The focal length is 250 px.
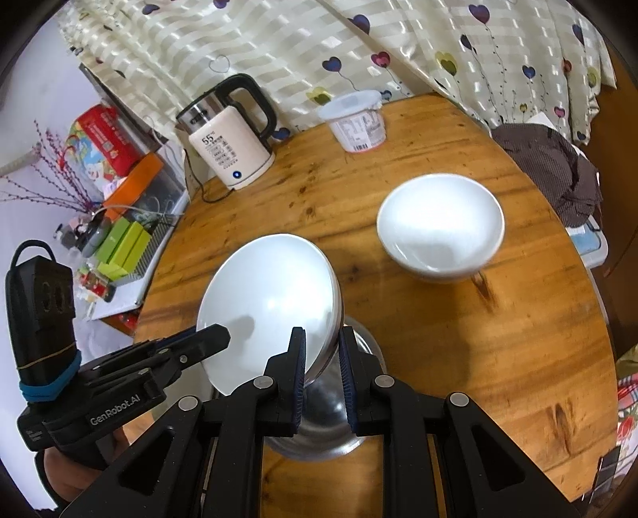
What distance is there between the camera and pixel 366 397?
73 millimetres

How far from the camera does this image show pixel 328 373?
0.698ft

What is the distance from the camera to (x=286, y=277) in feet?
0.550

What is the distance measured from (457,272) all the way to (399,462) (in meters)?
0.143

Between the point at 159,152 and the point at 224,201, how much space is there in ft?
1.475

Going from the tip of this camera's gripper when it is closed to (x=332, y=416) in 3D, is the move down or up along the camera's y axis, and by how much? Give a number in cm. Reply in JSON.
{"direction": "down", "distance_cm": 9.3}

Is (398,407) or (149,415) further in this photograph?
(149,415)

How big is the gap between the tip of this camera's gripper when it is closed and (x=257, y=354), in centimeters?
5.8

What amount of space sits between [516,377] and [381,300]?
0.495 feet

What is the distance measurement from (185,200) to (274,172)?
45.4cm

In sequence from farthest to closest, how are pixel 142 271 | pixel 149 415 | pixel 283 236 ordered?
pixel 142 271 → pixel 149 415 → pixel 283 236

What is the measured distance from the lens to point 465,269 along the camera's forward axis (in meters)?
0.151

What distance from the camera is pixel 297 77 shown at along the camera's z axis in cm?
48.6

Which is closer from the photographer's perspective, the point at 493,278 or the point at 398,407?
the point at 398,407

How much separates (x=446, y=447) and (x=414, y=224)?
20.0 centimetres

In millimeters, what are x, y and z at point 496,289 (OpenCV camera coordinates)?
(165, 17, 183)

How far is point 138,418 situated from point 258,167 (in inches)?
22.87

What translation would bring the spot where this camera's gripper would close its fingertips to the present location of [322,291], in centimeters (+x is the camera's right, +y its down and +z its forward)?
(0.2, -2.4, 1.9)

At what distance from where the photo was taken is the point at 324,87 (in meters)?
0.511

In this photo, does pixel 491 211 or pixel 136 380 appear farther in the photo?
pixel 491 211

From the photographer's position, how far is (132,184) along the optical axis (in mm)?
571

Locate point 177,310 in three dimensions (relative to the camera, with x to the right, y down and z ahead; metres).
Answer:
(-0.255, 0.073, 0.388)

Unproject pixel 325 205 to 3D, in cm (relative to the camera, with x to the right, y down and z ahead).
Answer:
(1.1, -9.5, 35.3)

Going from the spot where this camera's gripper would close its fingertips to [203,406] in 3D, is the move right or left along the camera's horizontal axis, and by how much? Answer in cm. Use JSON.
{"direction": "left", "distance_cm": 3.9}

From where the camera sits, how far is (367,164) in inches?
14.56

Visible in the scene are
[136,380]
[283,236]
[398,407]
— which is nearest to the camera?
[398,407]

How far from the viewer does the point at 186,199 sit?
29.77 inches
